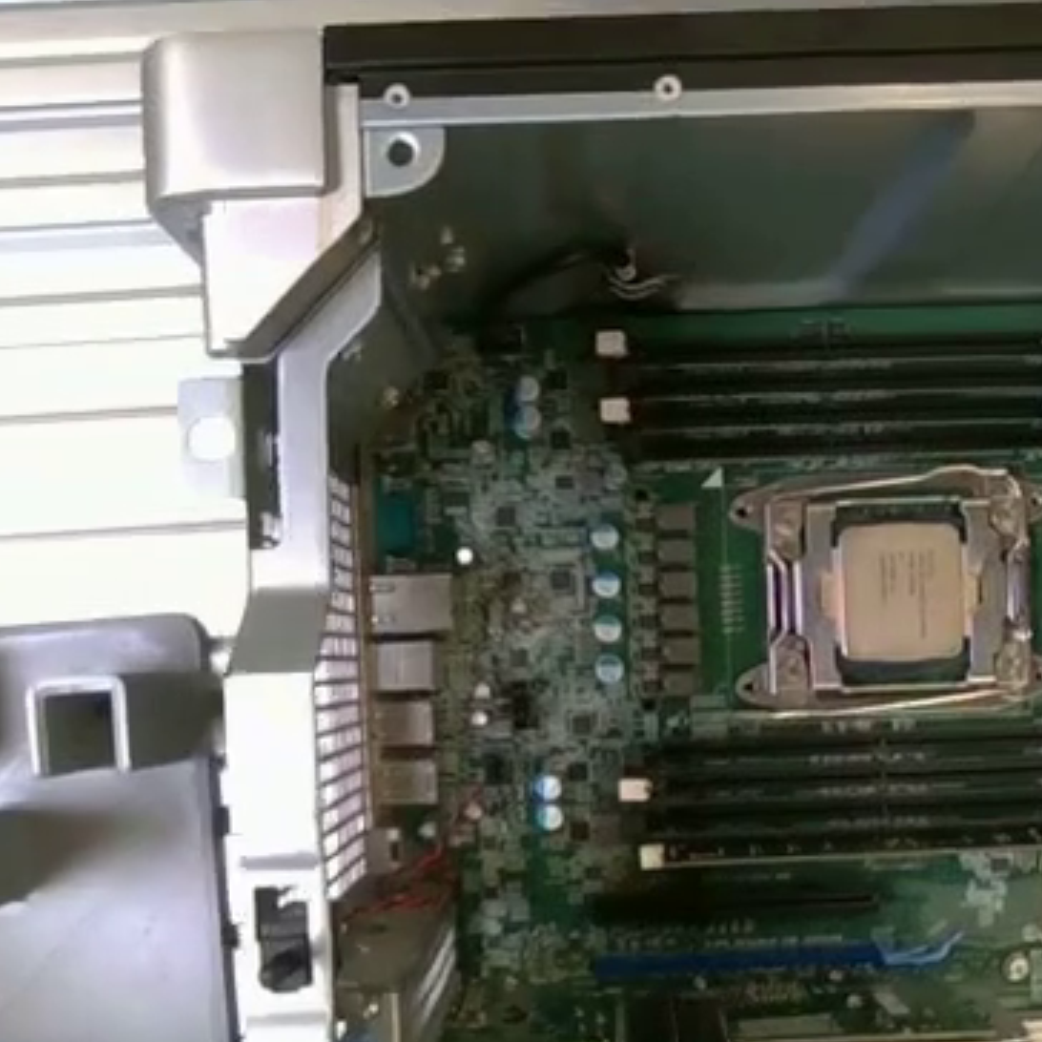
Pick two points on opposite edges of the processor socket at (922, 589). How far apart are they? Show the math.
Physical span ≈ 8.2 cm
Opposite edges: (768, 595), (1028, 586)
Apparent span = sqrt((1028 - 768)^2 + (595 - 586)^2) = 260 px
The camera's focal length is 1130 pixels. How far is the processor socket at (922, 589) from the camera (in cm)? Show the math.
Depth = focal length * physical span / apparent span = 1130 * 8.2 / 260 = 35.6 cm
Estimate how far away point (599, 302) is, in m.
0.35
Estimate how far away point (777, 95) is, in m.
0.21
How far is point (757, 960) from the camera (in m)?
0.35
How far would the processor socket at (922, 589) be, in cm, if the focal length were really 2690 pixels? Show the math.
Depth = focal length * physical span / apparent span = 2690 * 8.2 / 260 = 84.8 cm
